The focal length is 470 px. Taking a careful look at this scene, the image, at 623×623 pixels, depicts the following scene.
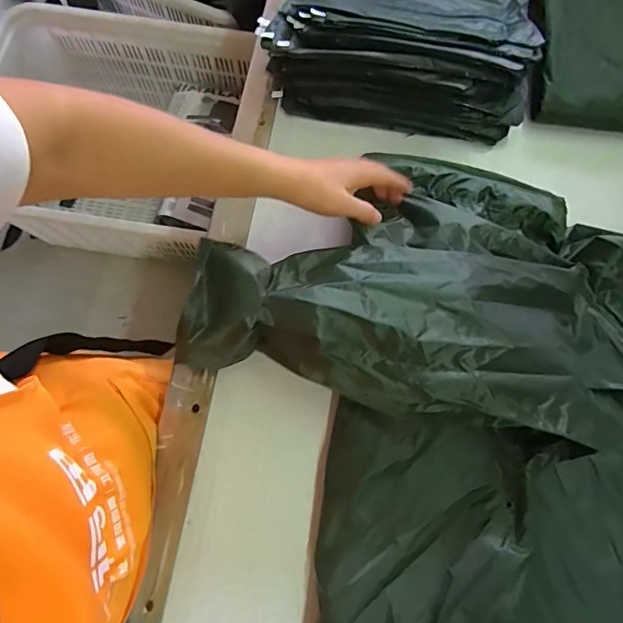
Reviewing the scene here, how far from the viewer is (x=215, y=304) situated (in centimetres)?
41.5

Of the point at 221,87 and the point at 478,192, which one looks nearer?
the point at 478,192

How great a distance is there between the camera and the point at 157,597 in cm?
46.0

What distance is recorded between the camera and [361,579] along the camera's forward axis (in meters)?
0.433

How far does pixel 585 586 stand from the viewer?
475 mm

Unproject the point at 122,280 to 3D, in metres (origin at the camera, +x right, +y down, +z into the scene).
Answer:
(-0.584, -0.101, 1.437)

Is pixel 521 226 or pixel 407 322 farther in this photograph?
pixel 521 226

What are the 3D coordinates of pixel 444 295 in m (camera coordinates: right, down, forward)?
(0.123, -0.016, 0.429)

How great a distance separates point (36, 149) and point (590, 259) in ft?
1.796

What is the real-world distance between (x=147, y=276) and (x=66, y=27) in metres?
0.697

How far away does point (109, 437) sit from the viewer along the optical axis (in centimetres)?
41.2

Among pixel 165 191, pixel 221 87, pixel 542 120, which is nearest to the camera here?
pixel 165 191

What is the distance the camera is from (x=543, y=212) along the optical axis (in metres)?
0.508

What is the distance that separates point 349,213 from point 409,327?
0.122 m

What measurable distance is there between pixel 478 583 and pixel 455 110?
0.505 meters

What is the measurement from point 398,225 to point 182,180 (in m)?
0.243

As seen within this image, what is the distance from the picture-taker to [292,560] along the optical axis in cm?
45.4

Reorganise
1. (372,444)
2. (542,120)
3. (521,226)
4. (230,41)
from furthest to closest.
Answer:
(230,41)
(542,120)
(521,226)
(372,444)

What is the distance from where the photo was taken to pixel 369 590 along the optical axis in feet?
1.411

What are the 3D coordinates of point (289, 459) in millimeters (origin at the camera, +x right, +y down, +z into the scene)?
(-23, 149, 487)

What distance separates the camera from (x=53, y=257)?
1.406m

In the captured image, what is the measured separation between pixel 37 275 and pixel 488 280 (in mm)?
1384
